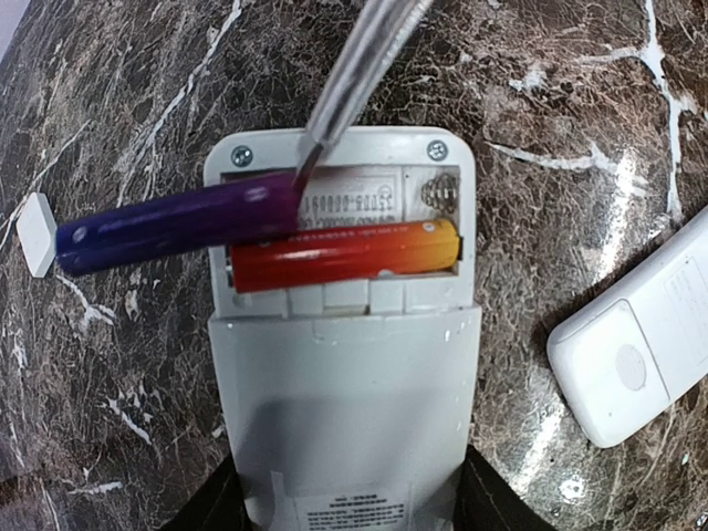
**Question:** In pixel coordinates, is x of the orange-red battery seen at <330, 254> minus x of the white plastic remote control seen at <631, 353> positive or negative?
**Answer:** negative

**Question:** If the white plastic remote control were pushed to the left in the image, would it end up nearer the photo's centre?
**Answer:** yes

**Question:** If you scatter-plot the objects' pixel coordinates on matplotlib's default y-up axes without inverting them, which of the orange-red battery seen at <330, 254> or the white plastic remote control is plotted higher?
**Answer:** the white plastic remote control

**Question:** Suppose someone insists the orange-red battery seen at <330, 254> is not closer to the camera than the white plastic remote control. Are they wrong or right?
**Answer:** wrong

